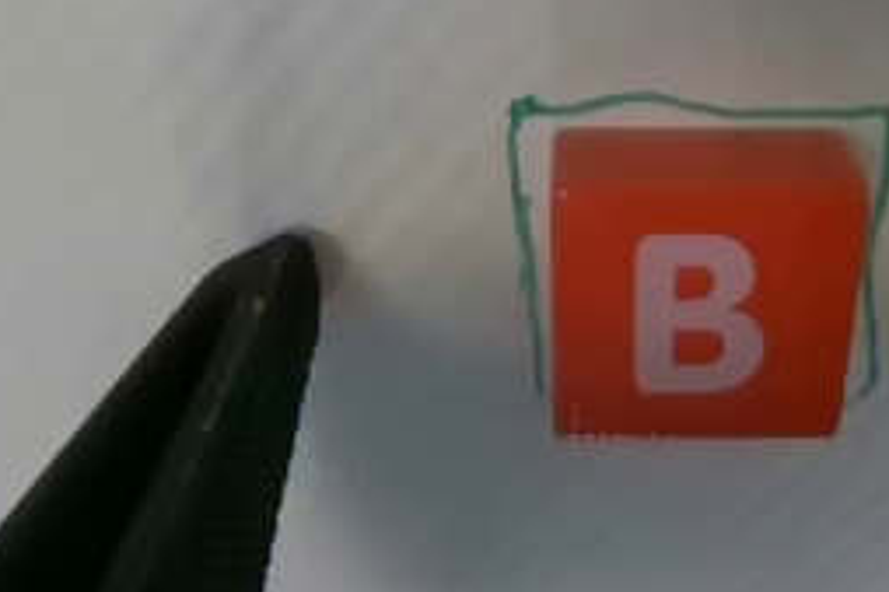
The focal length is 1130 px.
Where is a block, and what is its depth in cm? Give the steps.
Position in the image: (712, 215)
Edges: (551, 281), (859, 281)
Size in pixels = 859 - 551 = 308 px
True size ≈ 3.0 cm
Distance from the camera = focal length × true size / size in pixels = 1130 × 3.0 / 308 = 11.0 cm
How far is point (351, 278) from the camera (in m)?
0.124
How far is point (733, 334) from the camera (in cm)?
11.2
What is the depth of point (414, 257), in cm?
12.3
